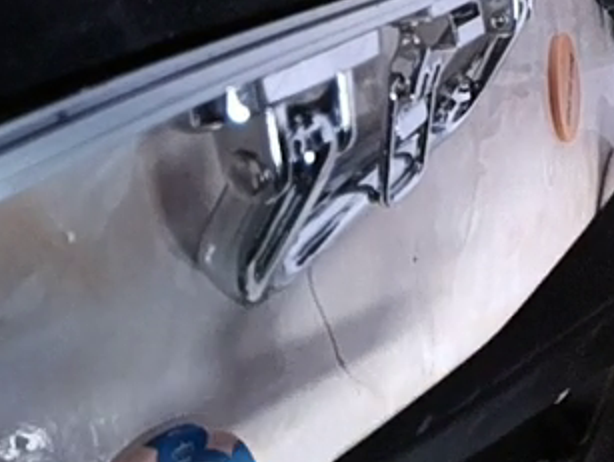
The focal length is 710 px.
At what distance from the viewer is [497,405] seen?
101 mm

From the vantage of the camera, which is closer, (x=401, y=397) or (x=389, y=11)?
(x=389, y=11)

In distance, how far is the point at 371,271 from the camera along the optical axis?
0.510ft

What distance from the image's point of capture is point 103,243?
0.299 feet

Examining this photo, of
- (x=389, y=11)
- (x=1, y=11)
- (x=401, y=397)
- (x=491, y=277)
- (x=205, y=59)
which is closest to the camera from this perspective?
(x=1, y=11)

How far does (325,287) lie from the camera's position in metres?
0.140

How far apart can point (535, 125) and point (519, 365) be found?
0.610 ft

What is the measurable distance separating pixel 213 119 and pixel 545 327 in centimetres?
6.4

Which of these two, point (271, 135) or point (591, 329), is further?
point (591, 329)

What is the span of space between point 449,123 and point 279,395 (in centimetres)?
7.6

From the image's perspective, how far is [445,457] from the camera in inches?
3.99

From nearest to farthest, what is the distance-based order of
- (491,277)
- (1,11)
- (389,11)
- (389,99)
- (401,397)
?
(1,11), (389,11), (389,99), (401,397), (491,277)

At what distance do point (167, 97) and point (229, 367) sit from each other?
0.230 ft

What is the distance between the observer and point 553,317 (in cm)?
10.5

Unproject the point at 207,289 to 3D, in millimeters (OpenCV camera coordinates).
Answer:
(-16, 9, 110)

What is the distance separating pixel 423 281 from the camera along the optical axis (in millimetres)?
180

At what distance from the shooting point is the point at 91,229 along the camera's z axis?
89 millimetres

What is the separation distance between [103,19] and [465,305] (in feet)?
0.591

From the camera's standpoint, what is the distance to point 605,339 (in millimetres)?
105

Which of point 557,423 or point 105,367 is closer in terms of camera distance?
point 105,367

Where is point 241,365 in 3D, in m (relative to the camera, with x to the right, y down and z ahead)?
(-0.011, 0.023, 0.118)

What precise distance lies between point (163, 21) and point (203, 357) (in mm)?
71

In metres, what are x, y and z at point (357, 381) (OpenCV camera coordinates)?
(0.011, 0.033, 0.153)
